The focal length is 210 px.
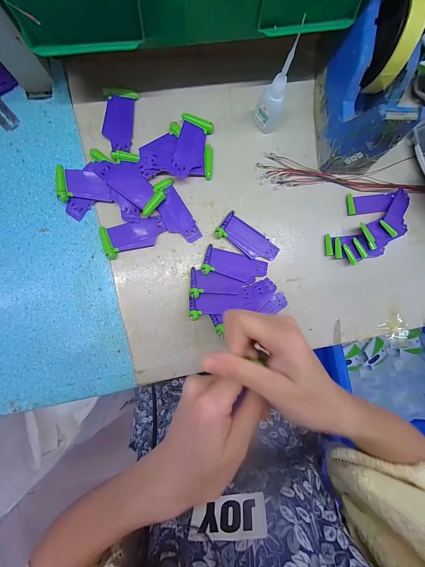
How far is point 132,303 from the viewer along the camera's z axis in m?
0.284

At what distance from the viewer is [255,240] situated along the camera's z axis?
0.971 ft

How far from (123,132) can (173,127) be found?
67mm

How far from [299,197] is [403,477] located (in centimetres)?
34.2

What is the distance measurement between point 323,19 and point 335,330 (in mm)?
378

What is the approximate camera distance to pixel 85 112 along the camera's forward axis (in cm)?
28.0

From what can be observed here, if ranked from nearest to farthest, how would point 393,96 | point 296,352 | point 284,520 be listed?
point 296,352 < point 284,520 < point 393,96

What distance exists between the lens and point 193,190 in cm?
29.3

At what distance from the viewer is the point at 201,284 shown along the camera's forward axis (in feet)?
0.930

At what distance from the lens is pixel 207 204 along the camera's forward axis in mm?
294

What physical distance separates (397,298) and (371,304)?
0.040 m

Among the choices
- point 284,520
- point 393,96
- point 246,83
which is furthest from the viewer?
point 246,83

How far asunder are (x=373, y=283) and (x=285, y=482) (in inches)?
11.01

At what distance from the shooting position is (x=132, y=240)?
280 millimetres

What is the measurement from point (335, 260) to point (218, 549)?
330 millimetres

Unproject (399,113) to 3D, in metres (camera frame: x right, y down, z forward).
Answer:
(0.194, -0.177, 0.218)

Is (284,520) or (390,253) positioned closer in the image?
(284,520)

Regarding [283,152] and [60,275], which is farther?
[283,152]

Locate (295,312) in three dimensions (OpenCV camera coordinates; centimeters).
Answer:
(12.0, 4.2, 30.2)

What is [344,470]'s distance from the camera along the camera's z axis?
0.227 meters

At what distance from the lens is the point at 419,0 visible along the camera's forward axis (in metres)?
0.202

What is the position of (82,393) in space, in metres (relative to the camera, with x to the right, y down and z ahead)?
(-0.172, 0.145, 0.276)
